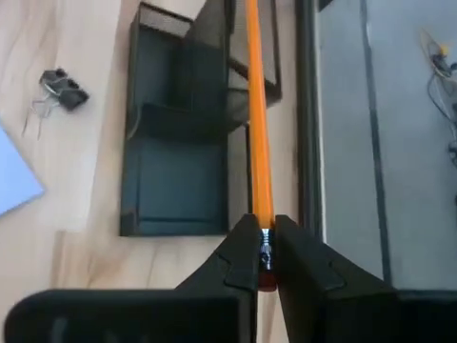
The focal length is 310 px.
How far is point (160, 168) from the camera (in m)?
0.29
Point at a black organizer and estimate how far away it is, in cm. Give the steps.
Position in the image: (188, 87)
Edge pixels: (180, 235), (192, 21)
Size in the image = √((192 - 180)² + (235 - 21)²) = 214 px
Actual size ≈ 20.5 cm
Depth = focal length × actual size / size in the image = 310 × 20.5 / 214 = 29.7 cm
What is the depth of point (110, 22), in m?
0.29
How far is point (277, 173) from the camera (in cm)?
36.3
